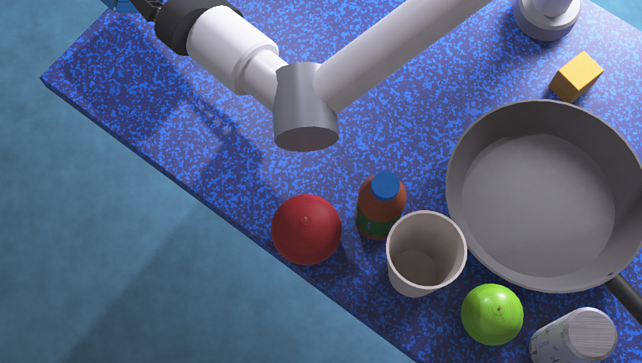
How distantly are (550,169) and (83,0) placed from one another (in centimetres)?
123.5

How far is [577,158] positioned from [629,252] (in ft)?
0.454

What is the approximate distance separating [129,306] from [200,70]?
697mm

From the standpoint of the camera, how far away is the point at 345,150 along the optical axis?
0.937 m

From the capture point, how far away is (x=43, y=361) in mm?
1464

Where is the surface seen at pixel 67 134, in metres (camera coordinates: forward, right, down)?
(1.626, -0.550, -0.101)

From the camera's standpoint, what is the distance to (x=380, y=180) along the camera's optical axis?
0.790m

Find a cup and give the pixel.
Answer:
(425, 252)

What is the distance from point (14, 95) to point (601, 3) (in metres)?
1.354

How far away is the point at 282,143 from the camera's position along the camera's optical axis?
0.731 metres

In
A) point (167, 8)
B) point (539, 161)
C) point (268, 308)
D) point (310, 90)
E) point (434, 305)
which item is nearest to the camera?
point (310, 90)

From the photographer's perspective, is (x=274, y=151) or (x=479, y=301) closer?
(x=479, y=301)

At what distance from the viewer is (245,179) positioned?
0.924 metres

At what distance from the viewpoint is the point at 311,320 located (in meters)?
1.494

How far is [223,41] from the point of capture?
74.6cm

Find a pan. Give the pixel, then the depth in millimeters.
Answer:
[549, 198], 914 millimeters

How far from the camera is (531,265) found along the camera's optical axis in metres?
0.885

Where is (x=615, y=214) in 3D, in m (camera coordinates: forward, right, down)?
(0.906, 0.357, 0.040)

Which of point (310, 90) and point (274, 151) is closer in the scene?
point (310, 90)
